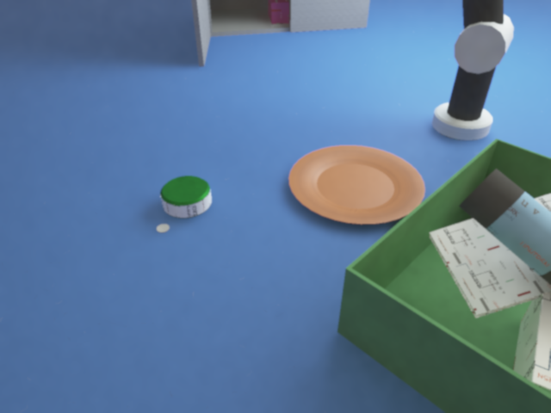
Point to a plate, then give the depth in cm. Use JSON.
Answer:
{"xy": [356, 184], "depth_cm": 82.6}

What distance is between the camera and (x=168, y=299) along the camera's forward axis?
0.62 m

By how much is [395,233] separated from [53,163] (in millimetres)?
691

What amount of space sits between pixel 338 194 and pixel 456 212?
0.651 feet

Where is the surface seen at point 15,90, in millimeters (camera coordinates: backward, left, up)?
(-1166, 677, 302)

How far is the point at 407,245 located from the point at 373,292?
0.514ft

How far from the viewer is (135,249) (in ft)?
2.30

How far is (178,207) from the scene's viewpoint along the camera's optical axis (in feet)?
2.43

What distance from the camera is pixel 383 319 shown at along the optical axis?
19.64 inches

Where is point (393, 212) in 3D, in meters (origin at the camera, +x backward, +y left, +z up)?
(-0.748, -0.198, -0.011)

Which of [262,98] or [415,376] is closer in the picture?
[415,376]

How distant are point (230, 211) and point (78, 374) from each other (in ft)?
1.13

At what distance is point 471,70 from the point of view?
87.1cm

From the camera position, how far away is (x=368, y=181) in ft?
2.74

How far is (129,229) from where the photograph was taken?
2.425 feet

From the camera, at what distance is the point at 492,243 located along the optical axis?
0.56 metres

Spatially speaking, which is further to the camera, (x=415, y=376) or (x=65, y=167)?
(x=65, y=167)

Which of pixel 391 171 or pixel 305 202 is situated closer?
pixel 305 202
